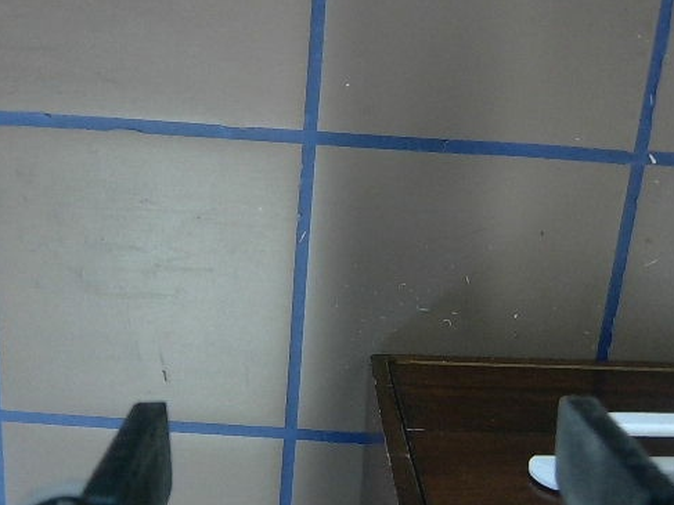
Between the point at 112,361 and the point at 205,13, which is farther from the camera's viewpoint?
the point at 112,361

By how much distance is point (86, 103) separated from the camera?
0.456m

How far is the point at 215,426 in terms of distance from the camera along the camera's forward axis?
516mm

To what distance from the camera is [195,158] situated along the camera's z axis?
46.7 cm

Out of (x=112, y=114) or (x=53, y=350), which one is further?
(x=53, y=350)

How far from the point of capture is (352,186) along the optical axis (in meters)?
0.474

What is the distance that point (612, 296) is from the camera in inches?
19.64

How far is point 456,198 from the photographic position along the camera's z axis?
1.569 feet

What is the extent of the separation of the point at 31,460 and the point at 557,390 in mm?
413

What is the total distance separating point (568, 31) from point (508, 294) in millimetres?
193

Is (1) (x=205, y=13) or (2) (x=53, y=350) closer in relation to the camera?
(1) (x=205, y=13)

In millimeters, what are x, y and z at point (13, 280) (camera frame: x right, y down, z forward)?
(-246, 21, 484)

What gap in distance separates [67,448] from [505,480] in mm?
354

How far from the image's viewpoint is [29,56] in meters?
0.447

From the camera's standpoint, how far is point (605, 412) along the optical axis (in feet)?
0.441

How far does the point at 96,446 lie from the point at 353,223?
0.275m

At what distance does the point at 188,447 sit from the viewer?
519 millimetres

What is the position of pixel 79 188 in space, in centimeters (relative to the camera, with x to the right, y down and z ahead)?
(-18.9, -4.7, 46.9)

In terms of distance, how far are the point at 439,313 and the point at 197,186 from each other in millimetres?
206

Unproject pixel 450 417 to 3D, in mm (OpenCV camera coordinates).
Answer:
(71, 104, 411)

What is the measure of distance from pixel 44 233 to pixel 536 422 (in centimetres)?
37.0
